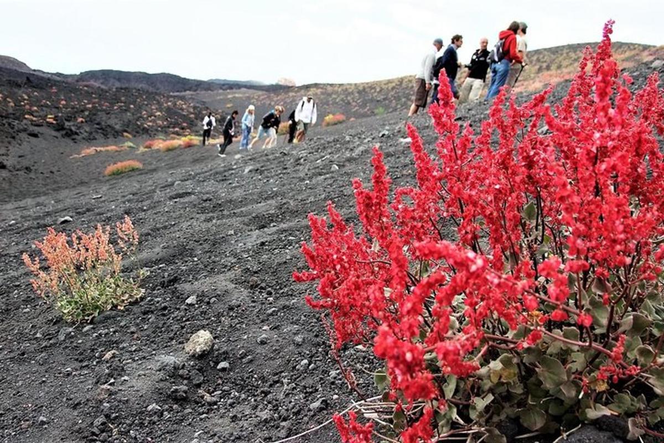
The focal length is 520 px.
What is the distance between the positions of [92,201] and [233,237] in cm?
534

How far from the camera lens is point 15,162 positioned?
1816cm

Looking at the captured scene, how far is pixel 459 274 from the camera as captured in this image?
1.07m

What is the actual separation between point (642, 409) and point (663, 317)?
1.27 ft

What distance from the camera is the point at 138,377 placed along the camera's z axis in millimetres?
2848

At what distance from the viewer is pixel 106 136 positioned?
2980 cm

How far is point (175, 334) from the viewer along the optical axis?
3275mm

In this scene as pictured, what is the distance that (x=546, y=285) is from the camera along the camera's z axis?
161 cm

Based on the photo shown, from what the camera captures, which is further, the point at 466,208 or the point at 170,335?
the point at 170,335

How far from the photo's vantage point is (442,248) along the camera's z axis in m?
1.02

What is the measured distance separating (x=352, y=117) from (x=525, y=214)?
127 feet

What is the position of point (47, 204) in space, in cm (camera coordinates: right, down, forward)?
(-559, -33, 1020)

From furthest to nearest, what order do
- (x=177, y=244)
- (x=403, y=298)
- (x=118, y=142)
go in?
(x=118, y=142)
(x=177, y=244)
(x=403, y=298)

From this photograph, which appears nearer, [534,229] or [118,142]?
[534,229]

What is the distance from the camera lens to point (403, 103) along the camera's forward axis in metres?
39.8

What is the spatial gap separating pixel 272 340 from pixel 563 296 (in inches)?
84.8

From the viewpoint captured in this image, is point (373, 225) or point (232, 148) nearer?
point (373, 225)

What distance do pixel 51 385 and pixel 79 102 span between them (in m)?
39.4

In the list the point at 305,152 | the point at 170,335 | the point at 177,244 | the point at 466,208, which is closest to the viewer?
the point at 466,208

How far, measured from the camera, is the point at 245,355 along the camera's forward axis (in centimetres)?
291

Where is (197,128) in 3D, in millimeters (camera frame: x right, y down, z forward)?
(-9975, -6861, 38469)

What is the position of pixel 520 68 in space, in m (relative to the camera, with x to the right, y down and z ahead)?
(3.61, -2.92, 9.96)

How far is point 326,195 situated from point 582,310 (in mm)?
4157
